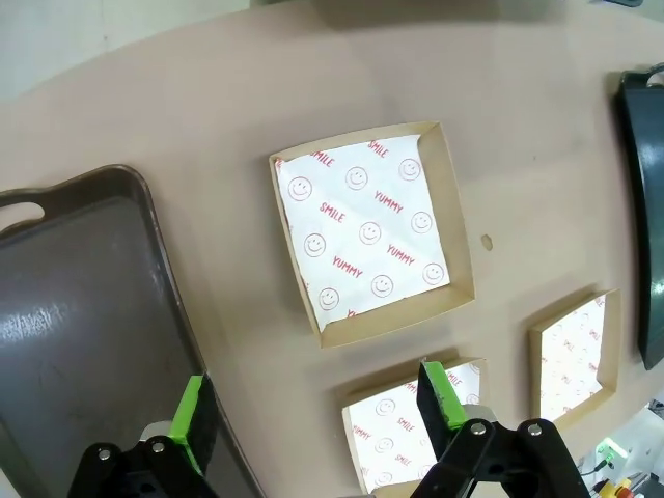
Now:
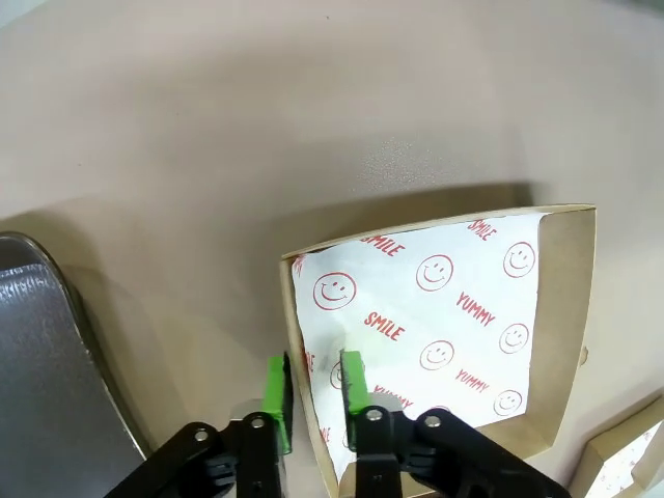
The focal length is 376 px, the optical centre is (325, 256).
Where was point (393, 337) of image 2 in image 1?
[339, 220]
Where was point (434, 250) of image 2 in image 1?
[353, 163]
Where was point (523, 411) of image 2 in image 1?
[448, 281]
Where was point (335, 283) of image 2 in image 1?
[300, 184]
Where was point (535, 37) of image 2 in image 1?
[400, 47]
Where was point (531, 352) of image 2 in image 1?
[438, 233]
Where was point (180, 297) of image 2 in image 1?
[213, 205]
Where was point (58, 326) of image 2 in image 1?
[131, 235]
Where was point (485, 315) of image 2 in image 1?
[395, 206]
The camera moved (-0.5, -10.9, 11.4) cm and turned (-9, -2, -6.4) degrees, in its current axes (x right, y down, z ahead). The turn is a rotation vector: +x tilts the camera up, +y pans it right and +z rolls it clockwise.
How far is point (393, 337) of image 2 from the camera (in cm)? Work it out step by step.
Same point in image 1: (339, 220)
Lens distortion: small
Corrected for the turn = (339, 220) rotated by (9, 2, 6.4) degrees = (360, 162)
Parallax in y = 162 - 337 = -175 px
Pixels from centre = 162 - 256 = -94 px
Depth = (focal length * move down - pixels from centre * move ahead) / parallax = (376 * (-10.9) - (-94) * 11.4) / (-175) = (-4098.4 - (-1071.6)) / (-175) = -3026.8 / (-175) = 17.3 cm
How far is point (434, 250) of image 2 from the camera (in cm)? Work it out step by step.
Same point in image 1: (353, 163)
Lens distortion: small
Corrected for the turn = (353, 163) rotated by (9, 2, 6.4) degrees = (382, 102)
Parallax in y = 102 - 250 = -148 px
Pixels from centre = 102 - 256 = -154 px
Depth = (focal length * move down - pixels from centre * move ahead) / parallax = (376 * (-10.9) - (-154) * 11.4) / (-148) = (-4098.4 - (-1755.6)) / (-148) = -2342.8 / (-148) = 15.8 cm
